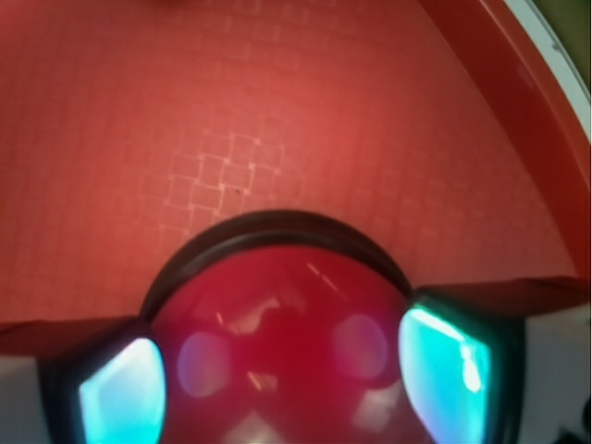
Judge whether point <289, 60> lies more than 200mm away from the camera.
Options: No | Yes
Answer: No
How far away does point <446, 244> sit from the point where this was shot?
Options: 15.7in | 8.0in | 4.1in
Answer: 4.1in
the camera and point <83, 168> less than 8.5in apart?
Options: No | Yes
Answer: Yes
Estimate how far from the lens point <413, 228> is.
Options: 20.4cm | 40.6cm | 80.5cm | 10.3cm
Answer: 10.3cm
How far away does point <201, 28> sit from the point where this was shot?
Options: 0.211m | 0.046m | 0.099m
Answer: 0.099m
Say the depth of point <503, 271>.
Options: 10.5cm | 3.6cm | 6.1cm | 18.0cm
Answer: 10.5cm
